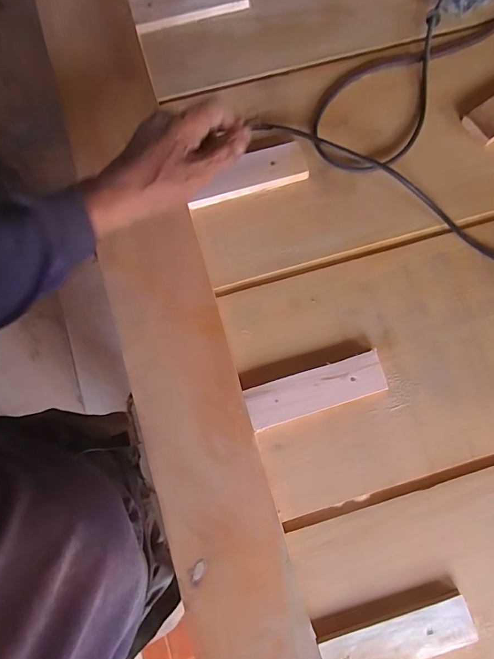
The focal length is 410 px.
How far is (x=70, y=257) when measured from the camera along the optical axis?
1.327 feet

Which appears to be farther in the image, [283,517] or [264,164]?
[264,164]

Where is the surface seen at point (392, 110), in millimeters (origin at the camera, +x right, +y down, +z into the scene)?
(186, -271, 536)

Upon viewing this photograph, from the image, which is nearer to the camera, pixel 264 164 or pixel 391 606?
pixel 391 606

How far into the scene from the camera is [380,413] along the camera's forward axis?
43.2 cm

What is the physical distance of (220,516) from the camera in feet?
1.328

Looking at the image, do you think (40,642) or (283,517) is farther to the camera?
(283,517)

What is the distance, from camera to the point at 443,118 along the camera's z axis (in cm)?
52.5

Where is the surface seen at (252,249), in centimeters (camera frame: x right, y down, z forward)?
(0.9, -9.0, 49.8)

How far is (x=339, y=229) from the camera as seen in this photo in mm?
503

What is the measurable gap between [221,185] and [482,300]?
1.083ft

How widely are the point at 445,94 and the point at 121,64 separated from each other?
1.326 feet

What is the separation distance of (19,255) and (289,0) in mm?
495

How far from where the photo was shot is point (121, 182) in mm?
394

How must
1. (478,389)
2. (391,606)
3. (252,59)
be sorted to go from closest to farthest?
(391,606) < (478,389) < (252,59)

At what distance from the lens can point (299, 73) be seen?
57.0 centimetres

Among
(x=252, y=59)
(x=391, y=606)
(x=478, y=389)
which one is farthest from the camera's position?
(x=252, y=59)

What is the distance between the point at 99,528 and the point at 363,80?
1.941ft

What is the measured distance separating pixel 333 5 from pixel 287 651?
77.0 centimetres

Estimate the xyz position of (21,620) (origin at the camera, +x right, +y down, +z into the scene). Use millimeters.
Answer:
(-135, 176, 245)

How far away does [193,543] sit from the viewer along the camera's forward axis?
0.398m

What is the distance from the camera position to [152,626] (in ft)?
1.406

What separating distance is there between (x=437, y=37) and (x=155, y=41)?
1.211 ft
